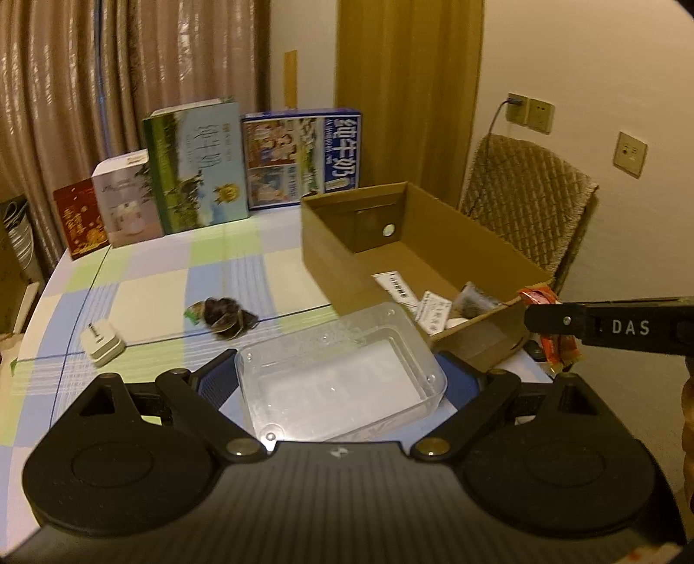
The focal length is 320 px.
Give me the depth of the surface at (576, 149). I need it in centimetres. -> Approx. 64.2 cm.
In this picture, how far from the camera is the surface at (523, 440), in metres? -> Approx. 0.056 m.
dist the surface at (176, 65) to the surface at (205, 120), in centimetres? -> Approx. 97.7 cm.
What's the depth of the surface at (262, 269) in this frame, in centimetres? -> Approx. 57.9 cm.
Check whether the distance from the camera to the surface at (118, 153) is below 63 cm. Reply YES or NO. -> NO.
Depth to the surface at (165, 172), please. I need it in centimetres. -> Approx. 58.5 cm.
